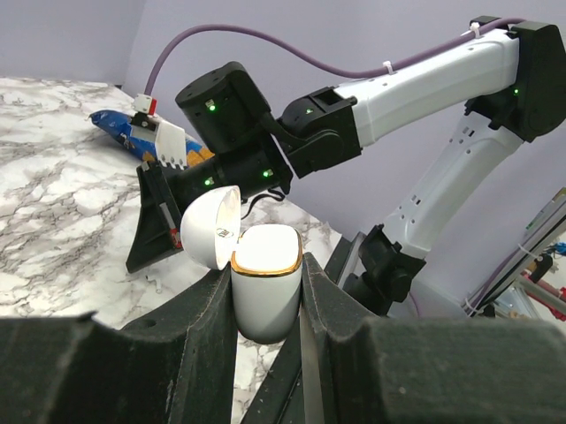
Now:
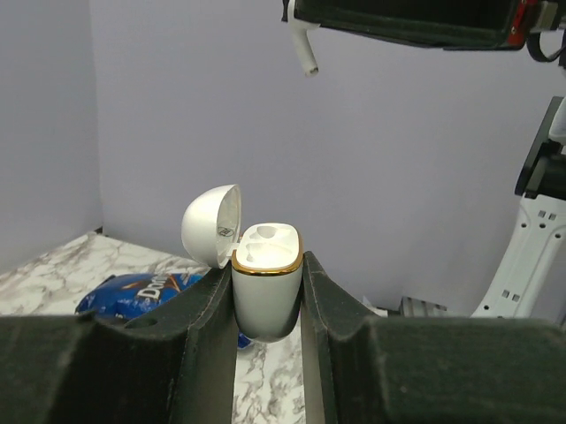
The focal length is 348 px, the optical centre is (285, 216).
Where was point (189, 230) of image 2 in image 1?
moved
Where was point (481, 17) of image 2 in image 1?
moved
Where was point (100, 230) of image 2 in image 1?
[119, 87]
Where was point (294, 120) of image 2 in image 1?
[325, 41]
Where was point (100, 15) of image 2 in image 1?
out of view
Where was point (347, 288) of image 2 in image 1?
[315, 208]
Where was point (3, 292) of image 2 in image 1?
[27, 89]
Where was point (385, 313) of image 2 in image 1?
[339, 236]
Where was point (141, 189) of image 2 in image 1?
[169, 61]
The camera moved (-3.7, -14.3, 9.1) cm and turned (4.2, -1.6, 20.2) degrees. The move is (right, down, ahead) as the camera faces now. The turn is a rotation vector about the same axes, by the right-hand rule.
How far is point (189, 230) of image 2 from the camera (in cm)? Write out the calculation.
In image 1: it moved, so can't triangulate
Depth by eye ≈ 10.3 cm
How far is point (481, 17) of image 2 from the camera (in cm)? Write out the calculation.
In image 1: it moved, so can't triangulate
Depth by eye ≈ 13.2 cm
